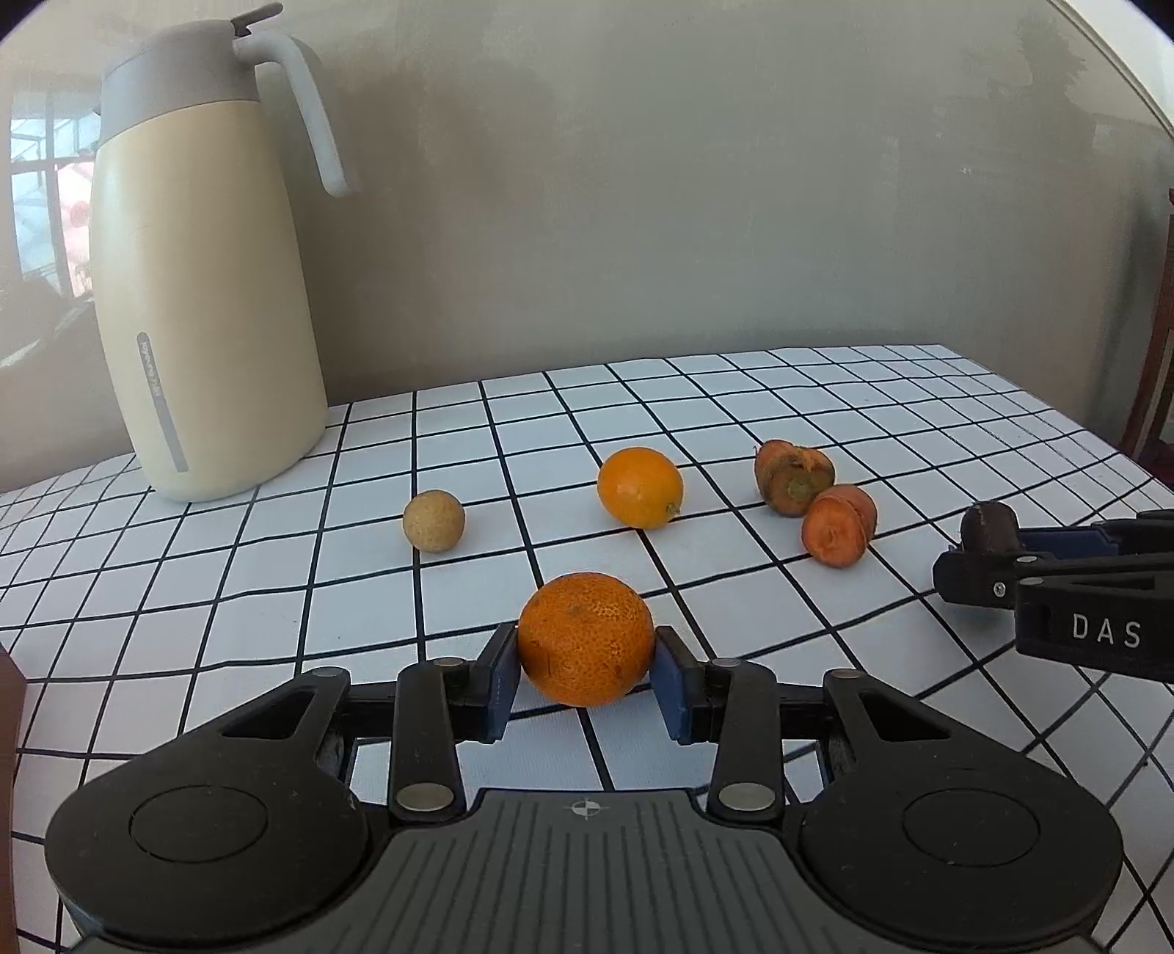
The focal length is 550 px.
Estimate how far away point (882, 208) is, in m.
0.402
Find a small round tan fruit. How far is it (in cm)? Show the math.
Pixel: (434, 518)
Opposite edges: (433, 489), (433, 552)
Span in pixels = 552 - 489 = 63 px
Actual span ≈ 2.5 cm
Distance from the camera = focal length * actual span / span in pixels = 550 * 2.5 / 63 = 21.8 cm
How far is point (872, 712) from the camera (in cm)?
8.2
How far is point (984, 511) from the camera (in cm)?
15.7
